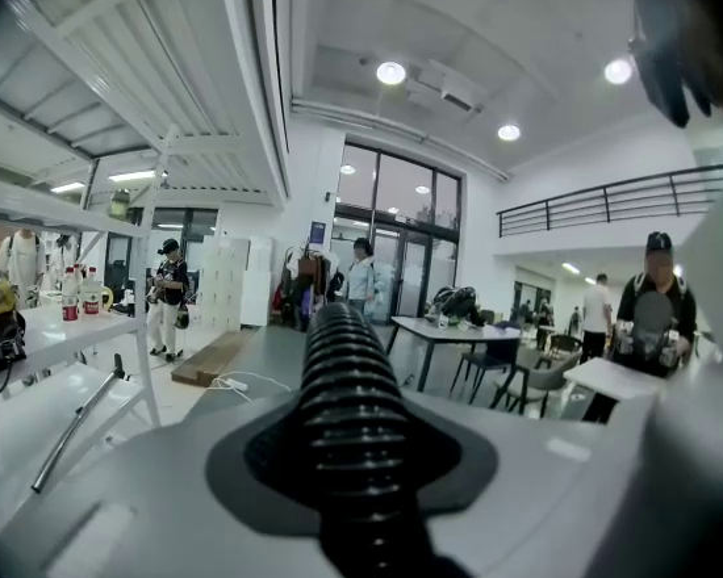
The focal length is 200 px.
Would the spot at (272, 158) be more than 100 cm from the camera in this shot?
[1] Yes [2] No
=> [1] Yes
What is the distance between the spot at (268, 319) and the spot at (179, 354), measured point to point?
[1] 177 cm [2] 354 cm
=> [1] 177 cm
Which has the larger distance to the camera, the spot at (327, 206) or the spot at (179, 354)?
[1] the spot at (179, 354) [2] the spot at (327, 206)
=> [2] the spot at (327, 206)
